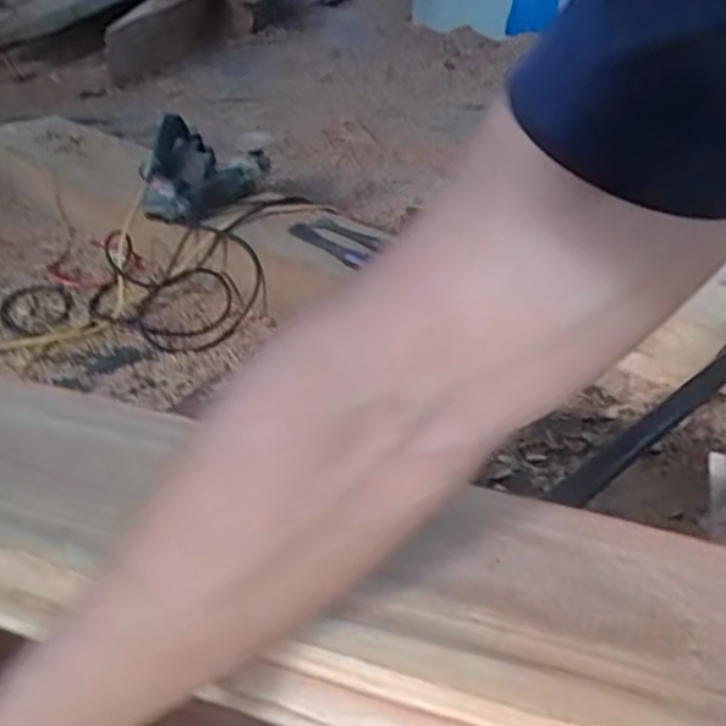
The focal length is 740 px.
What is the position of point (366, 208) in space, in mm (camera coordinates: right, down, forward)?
(8, -429, 2053)

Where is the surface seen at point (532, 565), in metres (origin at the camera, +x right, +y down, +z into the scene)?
(0.117, 0.139, 0.510)

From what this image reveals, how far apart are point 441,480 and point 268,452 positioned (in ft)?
0.203

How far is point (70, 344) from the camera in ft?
4.578

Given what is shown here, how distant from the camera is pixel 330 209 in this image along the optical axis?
1586mm

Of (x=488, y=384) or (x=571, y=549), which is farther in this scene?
(x=571, y=549)

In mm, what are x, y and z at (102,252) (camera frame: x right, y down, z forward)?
(-591, -250, 1675)

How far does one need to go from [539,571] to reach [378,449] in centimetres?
30.3

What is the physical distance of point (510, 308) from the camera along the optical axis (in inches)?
8.34

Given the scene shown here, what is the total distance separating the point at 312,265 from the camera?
142.4cm

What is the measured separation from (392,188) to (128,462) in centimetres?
166.8

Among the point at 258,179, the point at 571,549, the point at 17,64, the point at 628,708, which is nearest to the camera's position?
the point at 628,708

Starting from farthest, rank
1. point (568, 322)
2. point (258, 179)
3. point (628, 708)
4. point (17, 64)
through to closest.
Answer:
1. point (17, 64)
2. point (258, 179)
3. point (628, 708)
4. point (568, 322)

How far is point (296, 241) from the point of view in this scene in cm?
142.6

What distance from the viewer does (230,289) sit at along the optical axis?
1.579 metres

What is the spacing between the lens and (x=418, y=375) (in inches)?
9.23

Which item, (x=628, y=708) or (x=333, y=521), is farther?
(x=628, y=708)

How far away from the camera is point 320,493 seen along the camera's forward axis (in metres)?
0.255

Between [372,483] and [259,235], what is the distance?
1.314 m

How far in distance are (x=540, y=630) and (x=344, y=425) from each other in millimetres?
293

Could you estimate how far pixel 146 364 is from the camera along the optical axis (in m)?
1.370

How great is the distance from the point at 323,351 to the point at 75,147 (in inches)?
67.92

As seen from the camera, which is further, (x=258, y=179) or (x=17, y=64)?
(x=17, y=64)
